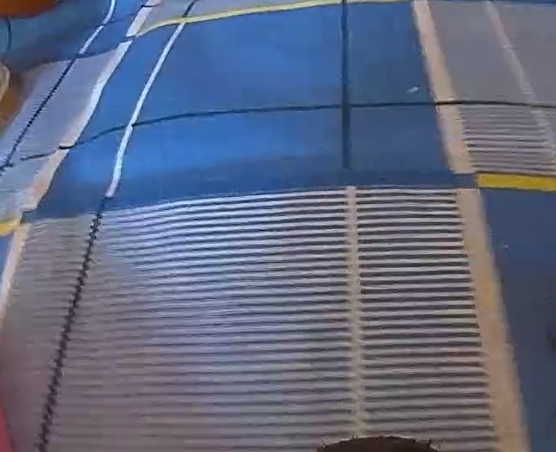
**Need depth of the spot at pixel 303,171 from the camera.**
20 centimeters

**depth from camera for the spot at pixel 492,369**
13 centimeters

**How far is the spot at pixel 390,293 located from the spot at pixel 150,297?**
8 centimeters

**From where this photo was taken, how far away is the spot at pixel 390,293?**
15 centimeters

